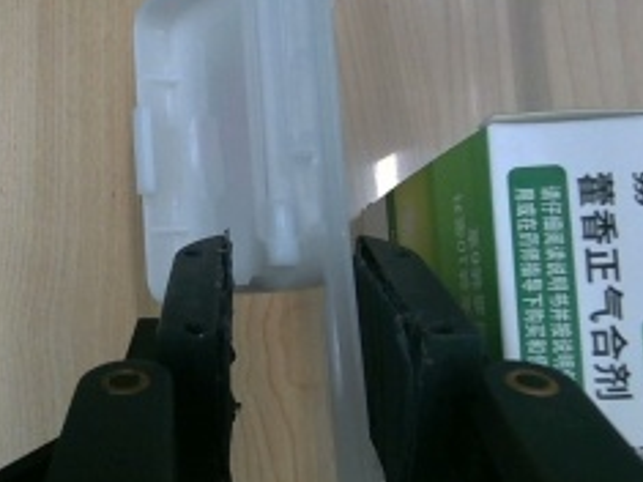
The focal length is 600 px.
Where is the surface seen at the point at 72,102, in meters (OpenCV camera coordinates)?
(-0.079, -0.044, 0.181)

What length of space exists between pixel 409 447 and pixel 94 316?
129mm

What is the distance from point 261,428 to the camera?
0.178 metres

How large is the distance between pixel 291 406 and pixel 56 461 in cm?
13.1

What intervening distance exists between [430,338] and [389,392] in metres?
0.013

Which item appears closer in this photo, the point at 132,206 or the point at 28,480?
the point at 28,480

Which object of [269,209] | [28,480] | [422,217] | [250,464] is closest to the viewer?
[28,480]

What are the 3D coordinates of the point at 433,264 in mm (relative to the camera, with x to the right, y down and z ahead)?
(19, 4, 106)

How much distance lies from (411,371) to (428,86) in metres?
0.139

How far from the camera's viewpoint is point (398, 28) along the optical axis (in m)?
0.195

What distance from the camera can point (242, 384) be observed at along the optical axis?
17.9cm

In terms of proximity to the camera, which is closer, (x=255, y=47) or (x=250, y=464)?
(x=255, y=47)

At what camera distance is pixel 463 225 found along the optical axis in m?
0.103

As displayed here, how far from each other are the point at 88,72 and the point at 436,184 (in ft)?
0.413

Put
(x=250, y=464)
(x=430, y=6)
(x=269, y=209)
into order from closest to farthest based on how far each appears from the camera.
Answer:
(x=269, y=209) < (x=250, y=464) < (x=430, y=6)

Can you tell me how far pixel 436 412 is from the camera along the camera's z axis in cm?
7.3

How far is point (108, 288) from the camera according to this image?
177 mm

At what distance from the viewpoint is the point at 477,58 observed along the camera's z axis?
0.197 metres

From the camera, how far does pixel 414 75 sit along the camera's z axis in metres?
0.194

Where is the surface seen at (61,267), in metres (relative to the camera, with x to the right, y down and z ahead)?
(-0.081, 0.008, 0.176)

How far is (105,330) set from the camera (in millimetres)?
175
